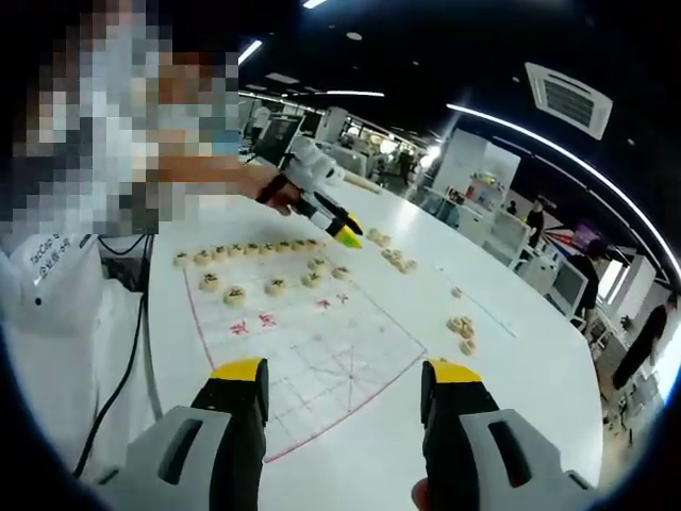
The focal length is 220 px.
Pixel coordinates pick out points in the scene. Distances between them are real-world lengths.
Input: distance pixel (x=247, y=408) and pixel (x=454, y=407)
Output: About 0.08 meters
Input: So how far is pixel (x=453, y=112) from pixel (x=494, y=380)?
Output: About 5.70 meters
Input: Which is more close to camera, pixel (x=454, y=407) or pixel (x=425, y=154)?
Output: Pixel (x=454, y=407)
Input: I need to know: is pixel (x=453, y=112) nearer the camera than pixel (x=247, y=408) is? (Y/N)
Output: N
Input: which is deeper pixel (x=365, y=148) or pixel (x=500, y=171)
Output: Pixel (x=365, y=148)
